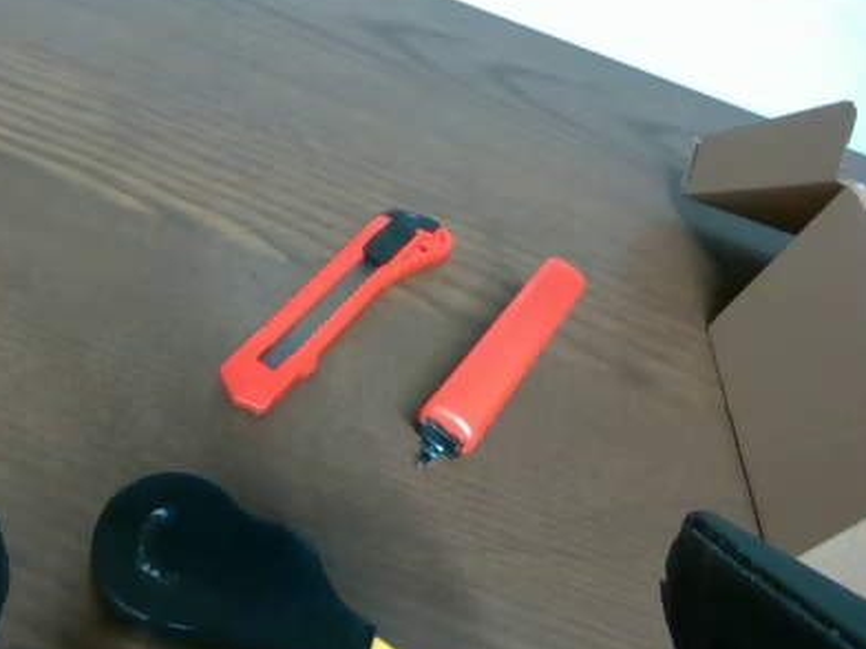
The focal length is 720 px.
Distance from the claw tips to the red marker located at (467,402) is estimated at 16.8 cm.
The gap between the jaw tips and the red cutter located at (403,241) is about 24.0 cm.
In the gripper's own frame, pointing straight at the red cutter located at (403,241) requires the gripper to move down.
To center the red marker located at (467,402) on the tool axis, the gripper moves 4.8 cm right and 7.5 cm down.
